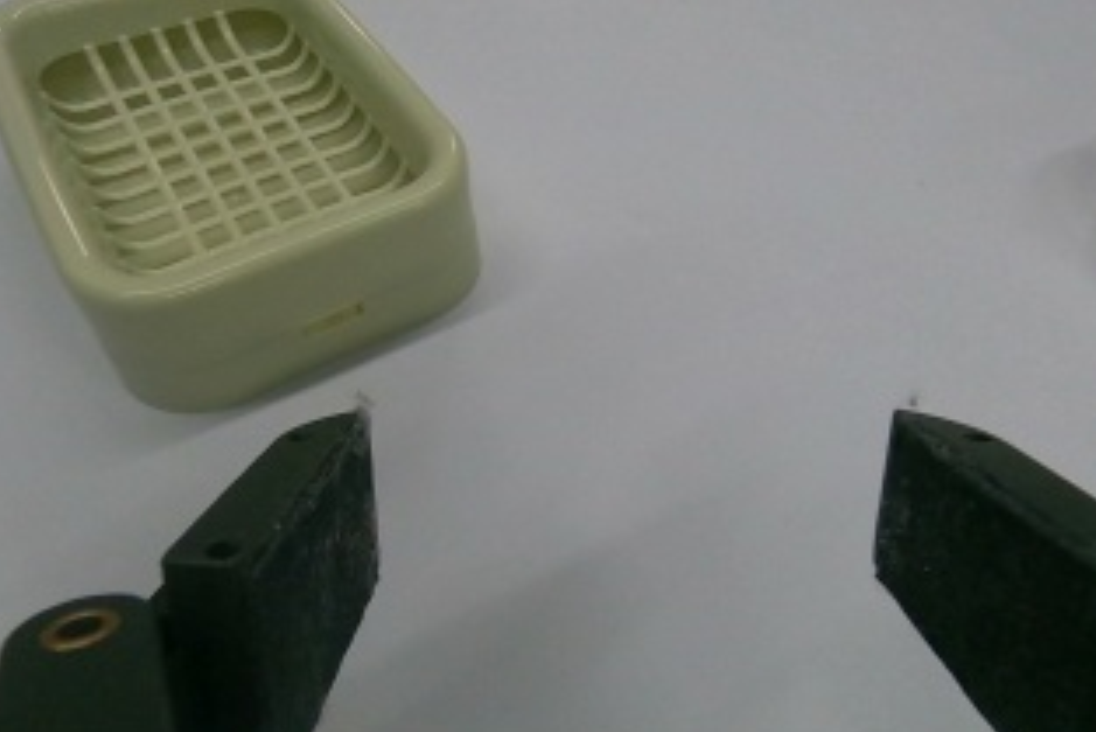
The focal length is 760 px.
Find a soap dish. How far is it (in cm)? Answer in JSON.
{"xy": [232, 148], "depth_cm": 18.3}
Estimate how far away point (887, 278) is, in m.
0.19
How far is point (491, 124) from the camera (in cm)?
22.0
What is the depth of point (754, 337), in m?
0.18
